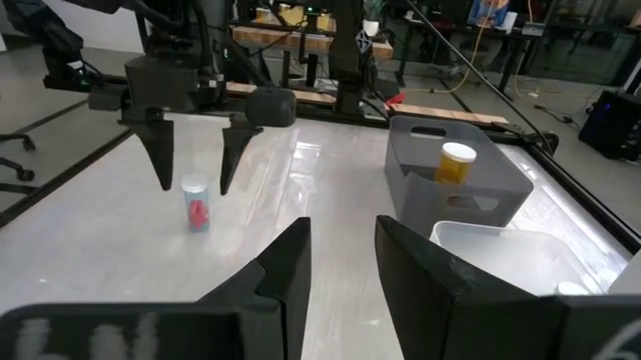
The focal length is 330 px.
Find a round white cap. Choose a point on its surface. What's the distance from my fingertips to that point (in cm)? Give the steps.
Where the fingertips would meet: pixel (350, 234), depth ~ 10.9 cm
Round white cap: pixel (194, 183), depth ~ 33.0 cm
Forward = object depth - fingertip depth = 33.0 - 10.9 = 22.1 cm
Right of the fingertips ~ -13.6 cm
Down from the fingertips ~ -1.3 cm
Total distance = sqrt(forward**2 + right**2 + down**2) = sqrt(22.1**2 + (-13.6)**2 + (-1.3)**2) = 26.0 cm
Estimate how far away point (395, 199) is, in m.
0.430
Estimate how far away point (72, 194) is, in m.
0.390
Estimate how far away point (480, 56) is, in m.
3.541
